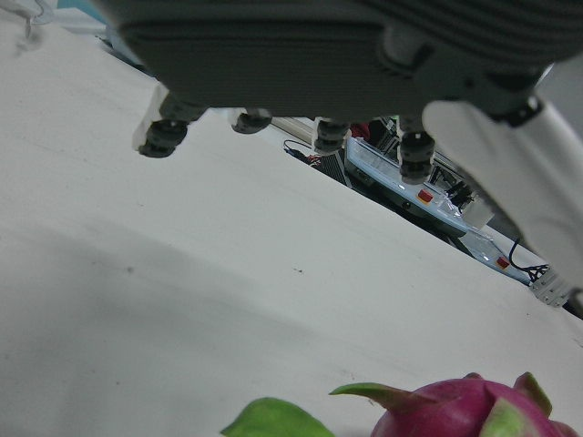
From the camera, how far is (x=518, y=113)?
8.5 centimetres

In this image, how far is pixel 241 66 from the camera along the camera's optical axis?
96 millimetres

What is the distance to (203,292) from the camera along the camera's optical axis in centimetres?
31.6

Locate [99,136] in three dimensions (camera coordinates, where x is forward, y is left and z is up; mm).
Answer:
(404, 186, 78)

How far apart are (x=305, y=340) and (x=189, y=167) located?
0.745 ft

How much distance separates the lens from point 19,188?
0.29 metres

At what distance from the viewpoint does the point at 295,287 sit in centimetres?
39.0

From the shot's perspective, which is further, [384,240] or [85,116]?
[384,240]

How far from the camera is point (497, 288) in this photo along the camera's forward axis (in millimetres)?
738

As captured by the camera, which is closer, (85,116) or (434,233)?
(85,116)

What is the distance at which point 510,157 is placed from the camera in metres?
0.09

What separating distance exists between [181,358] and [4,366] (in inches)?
3.67

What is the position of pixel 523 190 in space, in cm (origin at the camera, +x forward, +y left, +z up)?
(9.1, -5.0, 0.6)

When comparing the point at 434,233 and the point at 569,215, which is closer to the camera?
the point at 569,215

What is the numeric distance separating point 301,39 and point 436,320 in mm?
478

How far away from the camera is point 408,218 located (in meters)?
0.83

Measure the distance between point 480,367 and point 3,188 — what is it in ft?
1.60

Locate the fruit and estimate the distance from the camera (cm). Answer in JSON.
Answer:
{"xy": [474, 408], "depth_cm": 21.5}
